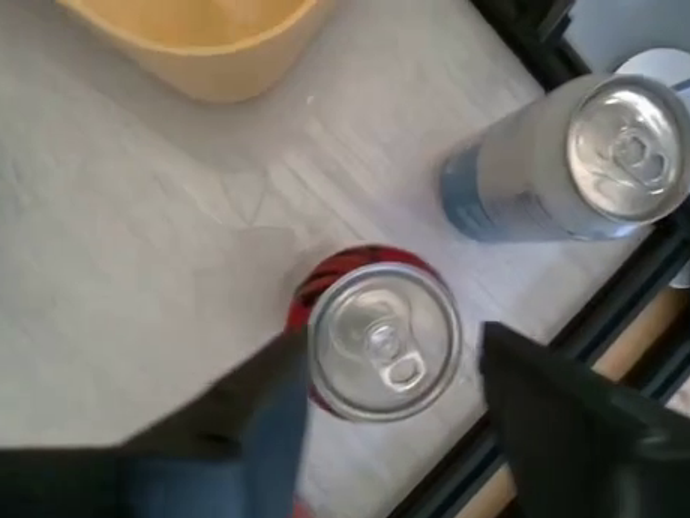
For a vector drawn from the silver-grey can at (596,158) to the upright red soda can at (383,337) in image coordinates, does its horizontal component point right or left? Answer: left
If the wrist camera were rolled a full turn about its viewing axis before the shot, which side of the silver-grey can at (596,158) would the upright red soda can at (383,337) appear on, left or right? Answer: left
Which of the upright red soda can at (383,337) or the silver-grey can at (596,158) survives longer if the picture is cropped downward from its top? Answer: the upright red soda can
